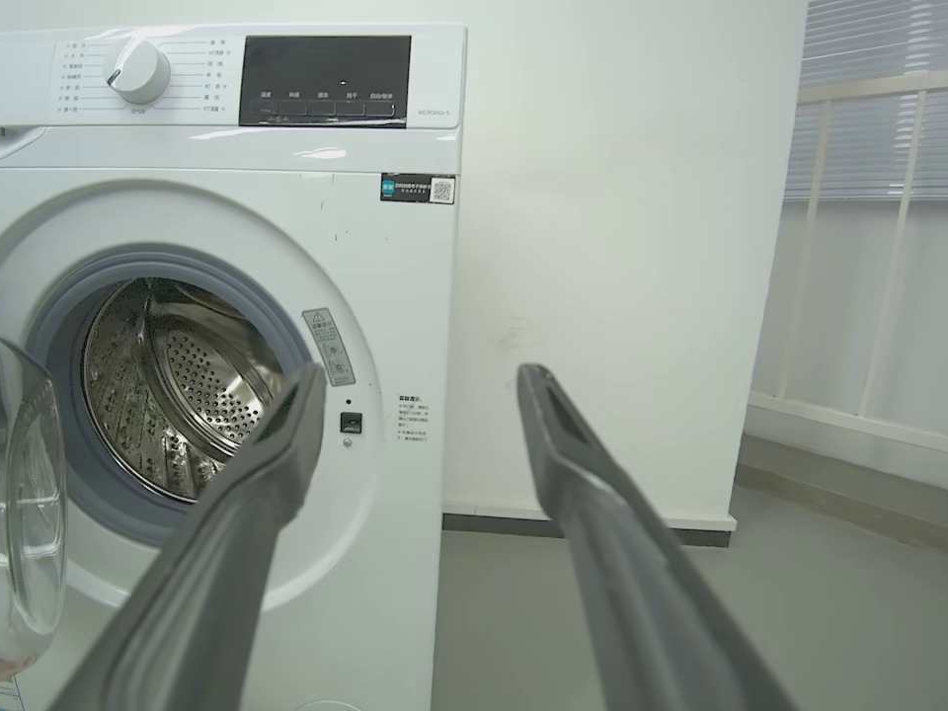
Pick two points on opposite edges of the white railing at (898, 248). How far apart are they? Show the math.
True span ≈ 103.0 cm
Edge pixels: (898, 76), (898, 440)
Span in pixels = 440 - 76 = 364 px
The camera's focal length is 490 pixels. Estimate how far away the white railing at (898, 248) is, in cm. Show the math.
Depth = focal length * true span / span in pixels = 490 * 103.0 / 364 = 138.7 cm
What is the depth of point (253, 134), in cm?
44.4
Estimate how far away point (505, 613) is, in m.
0.897
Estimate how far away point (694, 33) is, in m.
0.901
